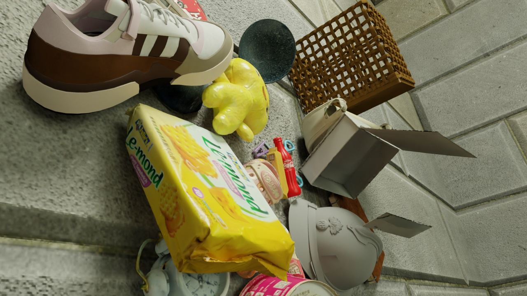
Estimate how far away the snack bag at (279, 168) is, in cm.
71.0
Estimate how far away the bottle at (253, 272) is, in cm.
56.0
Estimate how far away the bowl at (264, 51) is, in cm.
83.4
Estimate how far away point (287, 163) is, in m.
0.72
